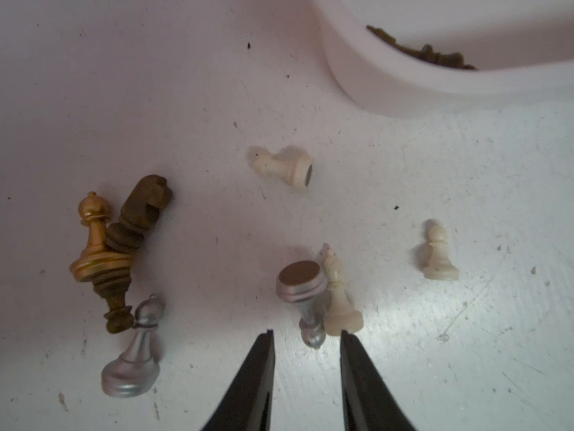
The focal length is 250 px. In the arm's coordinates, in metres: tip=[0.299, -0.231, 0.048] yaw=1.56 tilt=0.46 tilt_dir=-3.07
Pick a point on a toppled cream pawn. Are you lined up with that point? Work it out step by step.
Toppled cream pawn: at (281, 167)
Where the gripper would land: (307, 311)
Gap right in the picture: about -0.013 m
Gap up in the picture: about 0.068 m
Picture right, in the arm's axes = (cos(yaw), sin(yaw)) = (cos(1.56), sin(1.56)) = (0.011, 1.000)
Picture up, in the arm's axes = (-sin(yaw), cos(yaw)) = (-1.000, 0.011)
Move = gap right * picture right + gap up * picture up = -0.013 * (0.011, 1.000) + 0.068 * (-1.000, 0.011) = (-0.068, -0.012) m
Target = tip + move = (0.299, -0.231) + (-0.068, -0.012) = (0.231, -0.243) m
Distance to move = sqrt((-0.068)^2 + (-0.012)^2) = 0.069 m
Lined up (within 0.02 m)? 0.069 >= 0.02, so no
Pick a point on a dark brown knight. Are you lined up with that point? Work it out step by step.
Dark brown knight: at (143, 208)
Where the gripper would land: (307, 311)
Gap right in the picture: about -0.082 m
Gap up in the picture: about 0.049 m
Picture right, in the arm's axes = (cos(yaw), sin(yaw)) = (cos(1.56), sin(1.56)) = (0.011, 1.000)
Picture up, in the arm's axes = (-sin(yaw), cos(yaw)) = (-1.000, 0.011)
Move = gap right * picture right + gap up * picture up = -0.082 * (0.011, 1.000) + 0.049 * (-1.000, 0.011) = (-0.050, -0.081) m
Target = tip + move = (0.299, -0.231) + (-0.050, -0.081) = (0.249, -0.312) m
Distance to move = sqrt((-0.050)^2 + (-0.081)^2) = 0.095 m
Lined up (within 0.02 m)? 0.095 >= 0.02, so no
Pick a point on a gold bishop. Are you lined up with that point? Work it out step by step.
Gold bishop: at (91, 235)
Where the gripper would land: (307, 311)
Gap right in the picture: about -0.108 m
Gap up in the picture: about 0.037 m
Picture right, in the arm's axes = (cos(yaw), sin(yaw)) = (cos(1.56), sin(1.56)) = (0.011, 1.000)
Picture up, in the arm's axes = (-sin(yaw), cos(yaw)) = (-1.000, 0.011)
Move = gap right * picture right + gap up * picture up = -0.108 * (0.011, 1.000) + 0.037 * (-1.000, 0.011) = (-0.038, -0.108) m
Target = tip + move = (0.299, -0.231) + (-0.038, -0.108) = (0.261, -0.339) m
Distance to move = sqrt((-0.038)^2 + (-0.108)^2) = 0.114 m
Lined up (within 0.02 m)? 0.114 >= 0.02, so no
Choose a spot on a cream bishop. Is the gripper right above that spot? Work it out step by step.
Cream bishop: at (339, 296)
Where the gripper would land: (307, 311)
Gap right in the picture: about 0.016 m
Gap up in the picture: about 0.006 m
Picture right, in the arm's axes = (cos(yaw), sin(yaw)) = (cos(1.56), sin(1.56)) = (0.011, 1.000)
Picture up, in the arm's axes = (-sin(yaw), cos(yaw)) = (-1.000, 0.011)
Move = gap right * picture right + gap up * picture up = 0.016 * (0.011, 1.000) + 0.006 * (-1.000, 0.011) = (-0.006, 0.016) m
Target = tip + move = (0.299, -0.231) + (-0.006, 0.016) = (0.293, -0.215) m
Distance to move = sqrt((-0.006)^2 + 0.016^2) = 0.017 m
Lined up (within 0.02 m)? 0.017 < 0.02, so yes
